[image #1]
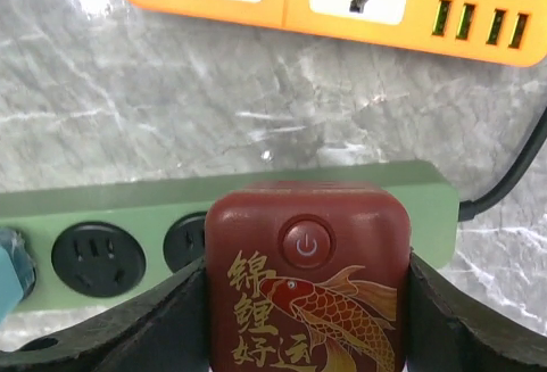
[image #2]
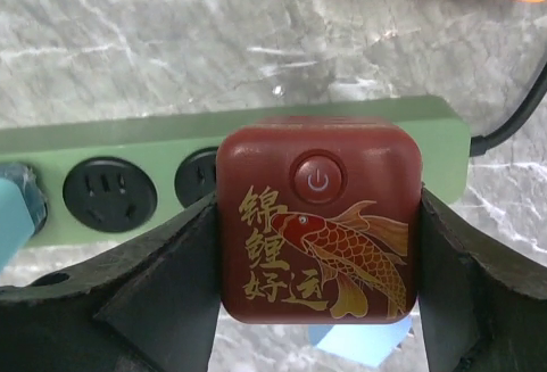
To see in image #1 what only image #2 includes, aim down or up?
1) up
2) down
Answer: 2
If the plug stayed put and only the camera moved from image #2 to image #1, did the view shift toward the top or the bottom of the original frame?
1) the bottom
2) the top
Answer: 2
